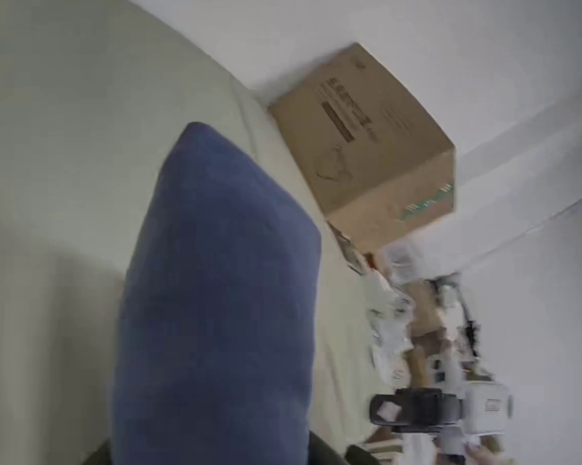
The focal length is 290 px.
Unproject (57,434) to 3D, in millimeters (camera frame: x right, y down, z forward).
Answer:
(-126, 111, 99)

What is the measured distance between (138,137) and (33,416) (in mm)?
312

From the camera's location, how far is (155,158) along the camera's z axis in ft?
1.058

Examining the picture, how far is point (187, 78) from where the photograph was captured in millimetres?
579

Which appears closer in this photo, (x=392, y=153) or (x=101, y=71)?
(x=101, y=71)

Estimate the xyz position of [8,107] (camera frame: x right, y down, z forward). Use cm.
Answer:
(-23.5, -13.1, 16.5)

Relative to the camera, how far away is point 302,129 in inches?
43.85

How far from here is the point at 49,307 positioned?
0.447 ft

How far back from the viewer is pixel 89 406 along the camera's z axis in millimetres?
126

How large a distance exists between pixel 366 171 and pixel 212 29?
0.691 meters

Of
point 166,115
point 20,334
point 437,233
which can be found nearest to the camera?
point 20,334

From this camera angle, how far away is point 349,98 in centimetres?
104.9

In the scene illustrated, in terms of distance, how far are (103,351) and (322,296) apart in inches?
18.25

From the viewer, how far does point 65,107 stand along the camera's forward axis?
229mm

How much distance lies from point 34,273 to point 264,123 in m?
0.913

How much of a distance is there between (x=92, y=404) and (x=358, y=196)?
2.975 ft

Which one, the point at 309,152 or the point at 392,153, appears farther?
the point at 309,152

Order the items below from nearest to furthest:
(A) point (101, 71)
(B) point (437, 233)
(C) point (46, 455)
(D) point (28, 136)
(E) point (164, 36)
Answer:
(C) point (46, 455), (D) point (28, 136), (A) point (101, 71), (E) point (164, 36), (B) point (437, 233)

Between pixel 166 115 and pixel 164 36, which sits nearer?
pixel 166 115

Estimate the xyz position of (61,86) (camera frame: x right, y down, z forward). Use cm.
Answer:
(-23.6, -18.2, 23.7)

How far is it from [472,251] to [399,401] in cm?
325.0

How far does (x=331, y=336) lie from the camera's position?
1.727 ft

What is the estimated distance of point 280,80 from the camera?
3.780 ft
